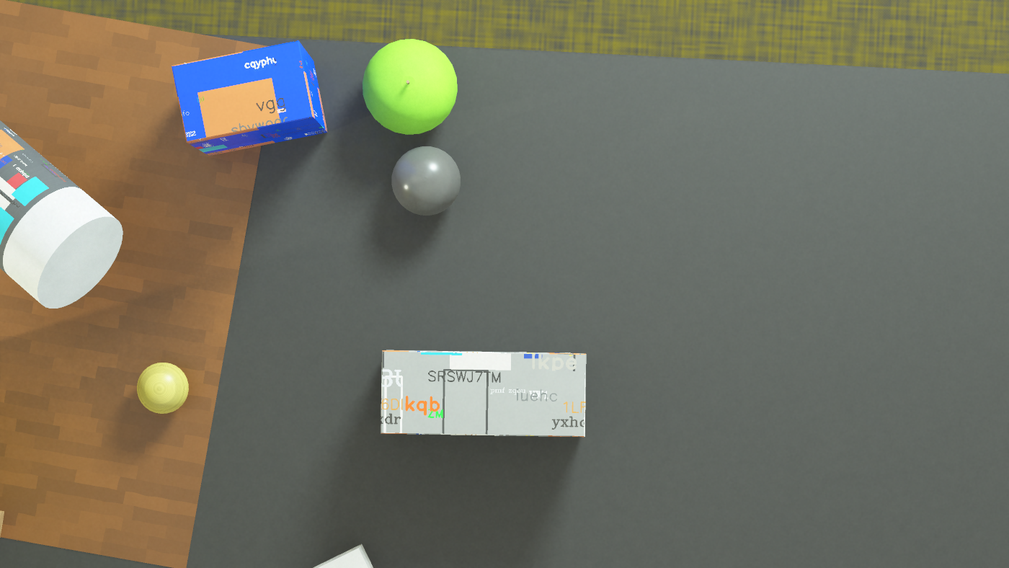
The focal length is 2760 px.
From the lens, the box at pixel (483,393) is about 2.23 m away.
From the lens, point (73,311) is about 2.33 m away.
From the lens, the ball at pixel (426,180) is about 2.27 m away.
From the lens, point (299,67) is about 2.17 m away.
From the lens, point (407,68) is about 2.26 m away.
From the lens, point (434,117) is about 2.27 m away.
The scene depth at point (184,332) is 2.32 m.
